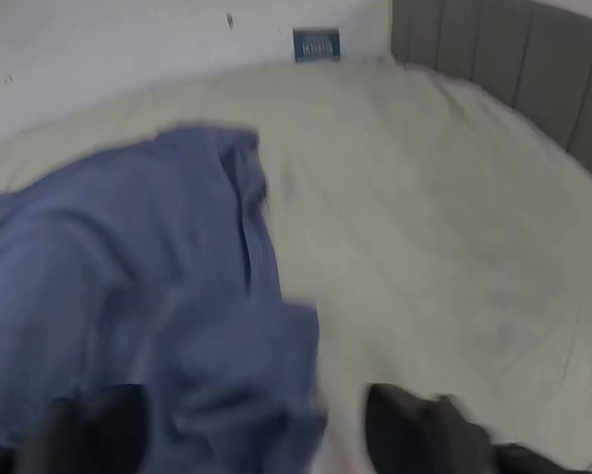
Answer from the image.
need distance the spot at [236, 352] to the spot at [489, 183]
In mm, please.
366 mm
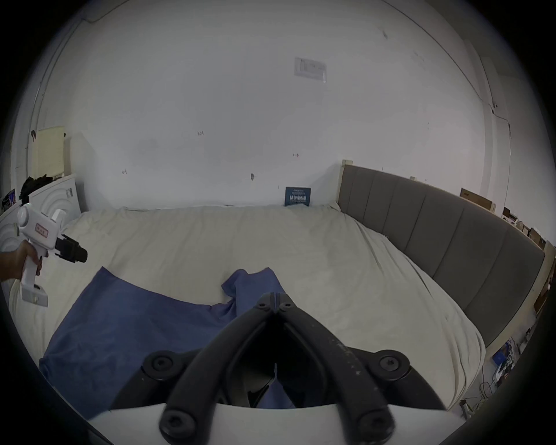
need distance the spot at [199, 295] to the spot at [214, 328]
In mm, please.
102 mm
